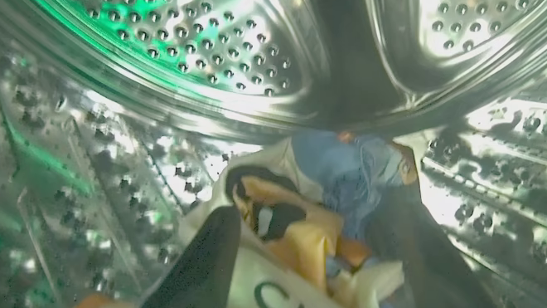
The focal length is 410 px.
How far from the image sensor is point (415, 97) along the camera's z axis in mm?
330

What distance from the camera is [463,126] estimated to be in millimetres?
311

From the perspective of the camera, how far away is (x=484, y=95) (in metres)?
0.300

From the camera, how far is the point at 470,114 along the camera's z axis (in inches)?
12.19
